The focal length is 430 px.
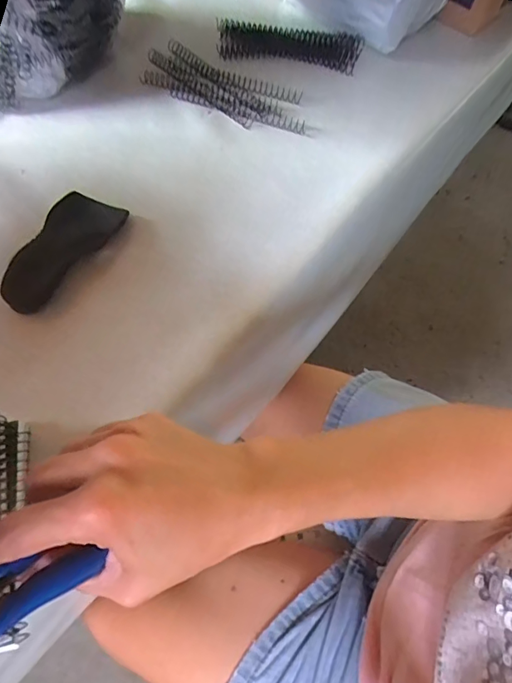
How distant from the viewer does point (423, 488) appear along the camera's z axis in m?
0.23

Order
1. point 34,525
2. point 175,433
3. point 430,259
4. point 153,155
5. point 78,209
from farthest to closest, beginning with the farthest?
point 430,259
point 153,155
point 78,209
point 175,433
point 34,525

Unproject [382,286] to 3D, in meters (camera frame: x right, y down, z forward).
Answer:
(0.352, -0.153, 1.194)

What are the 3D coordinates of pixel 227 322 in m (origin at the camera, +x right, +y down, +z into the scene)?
(-0.022, -0.015, 0.331)

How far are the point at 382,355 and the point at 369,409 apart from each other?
76.7 cm

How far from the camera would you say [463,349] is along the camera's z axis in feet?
3.94

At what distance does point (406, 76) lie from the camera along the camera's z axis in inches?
21.20

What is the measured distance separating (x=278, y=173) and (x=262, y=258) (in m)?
0.10

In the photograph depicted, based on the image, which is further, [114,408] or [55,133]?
[55,133]

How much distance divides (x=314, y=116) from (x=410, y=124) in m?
0.39

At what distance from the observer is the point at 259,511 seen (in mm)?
197

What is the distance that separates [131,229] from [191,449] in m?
0.23

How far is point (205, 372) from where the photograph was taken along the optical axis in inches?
12.44

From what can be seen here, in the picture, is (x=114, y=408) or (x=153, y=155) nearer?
(x=114, y=408)

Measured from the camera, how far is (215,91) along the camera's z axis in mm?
432

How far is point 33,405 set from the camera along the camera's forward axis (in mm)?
302

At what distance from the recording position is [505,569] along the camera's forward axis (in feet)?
0.76

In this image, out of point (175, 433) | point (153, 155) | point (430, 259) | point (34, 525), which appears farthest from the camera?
point (430, 259)

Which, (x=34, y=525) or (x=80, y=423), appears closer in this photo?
(x=34, y=525)

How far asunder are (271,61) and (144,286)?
0.28 meters

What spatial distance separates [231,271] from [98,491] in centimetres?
21.9

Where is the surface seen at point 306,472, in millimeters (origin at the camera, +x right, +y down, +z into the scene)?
(25, 65, 213)

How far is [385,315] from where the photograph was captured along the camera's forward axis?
1.21 m
